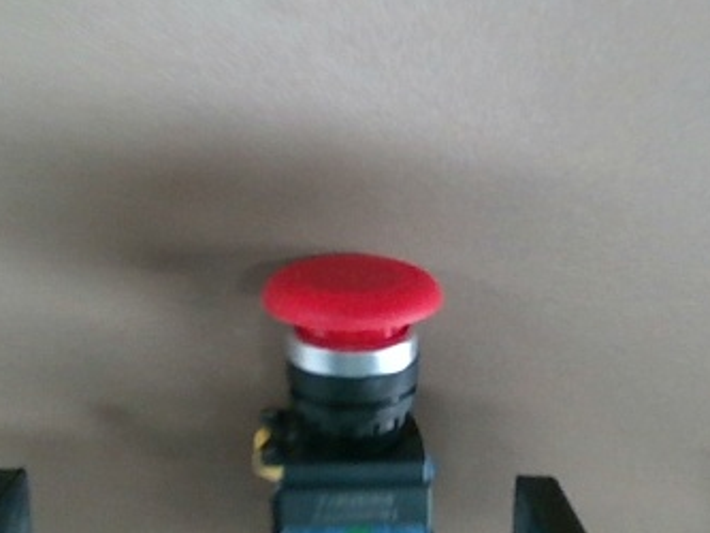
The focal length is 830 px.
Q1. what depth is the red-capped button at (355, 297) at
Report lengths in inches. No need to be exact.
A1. 7 in

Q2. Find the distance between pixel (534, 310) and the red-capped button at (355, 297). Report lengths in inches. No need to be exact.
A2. 2 in

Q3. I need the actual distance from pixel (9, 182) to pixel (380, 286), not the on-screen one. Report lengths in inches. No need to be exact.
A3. 3 in

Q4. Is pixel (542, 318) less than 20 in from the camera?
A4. Yes

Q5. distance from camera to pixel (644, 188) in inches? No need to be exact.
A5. 8 in

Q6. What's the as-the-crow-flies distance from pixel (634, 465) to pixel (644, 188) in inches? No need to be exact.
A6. 3 in

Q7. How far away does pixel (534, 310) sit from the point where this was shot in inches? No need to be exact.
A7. 8 in

